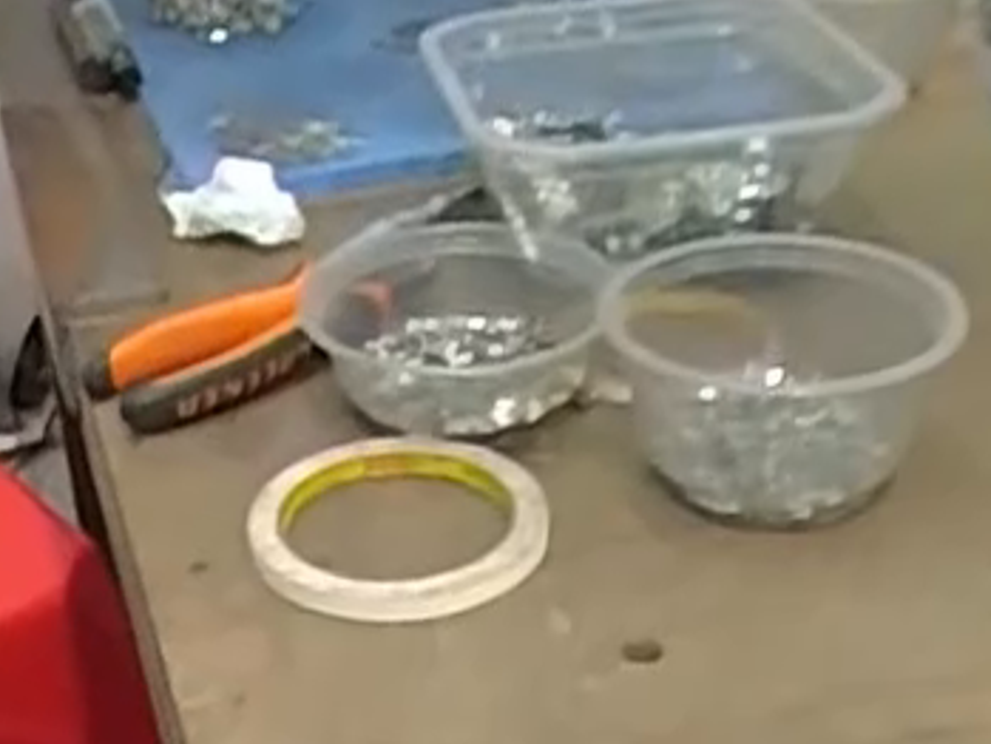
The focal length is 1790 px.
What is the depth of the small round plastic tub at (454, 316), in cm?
68.0
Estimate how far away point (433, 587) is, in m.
0.585
